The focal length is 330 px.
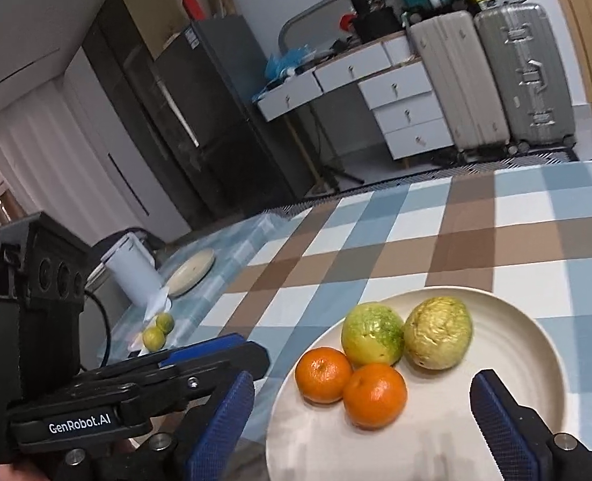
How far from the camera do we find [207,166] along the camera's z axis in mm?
2612

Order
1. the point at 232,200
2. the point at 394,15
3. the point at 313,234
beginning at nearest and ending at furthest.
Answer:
the point at 313,234
the point at 394,15
the point at 232,200

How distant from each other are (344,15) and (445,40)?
819 mm

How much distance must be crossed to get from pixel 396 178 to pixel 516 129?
0.753 meters

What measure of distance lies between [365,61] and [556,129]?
3.397 ft

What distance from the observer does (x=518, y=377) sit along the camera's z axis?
0.158 metres

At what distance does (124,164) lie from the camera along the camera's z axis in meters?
3.129

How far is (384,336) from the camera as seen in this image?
21.3 cm

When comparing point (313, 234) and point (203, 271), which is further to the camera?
point (203, 271)

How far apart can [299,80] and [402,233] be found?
166.6 cm

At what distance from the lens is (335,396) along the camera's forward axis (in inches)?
8.40

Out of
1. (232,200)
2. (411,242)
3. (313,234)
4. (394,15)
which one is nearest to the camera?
(411,242)

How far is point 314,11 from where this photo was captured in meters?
1.862

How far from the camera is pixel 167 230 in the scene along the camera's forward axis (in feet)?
11.324

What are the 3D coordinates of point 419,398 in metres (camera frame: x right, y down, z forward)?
(0.081, 0.106, 0.192)

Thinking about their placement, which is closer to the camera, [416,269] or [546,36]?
[416,269]

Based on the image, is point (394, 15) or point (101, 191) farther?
point (101, 191)

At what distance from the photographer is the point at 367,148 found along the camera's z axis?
7.650ft

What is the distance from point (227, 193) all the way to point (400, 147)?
146.9 centimetres

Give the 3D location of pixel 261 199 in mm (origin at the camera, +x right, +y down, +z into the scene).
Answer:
(-267, -315, 2512)

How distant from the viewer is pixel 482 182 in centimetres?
38.7

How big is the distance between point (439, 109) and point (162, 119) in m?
2.194

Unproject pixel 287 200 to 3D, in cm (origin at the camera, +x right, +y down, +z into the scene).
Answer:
(-6.6, -28.8, 237.5)
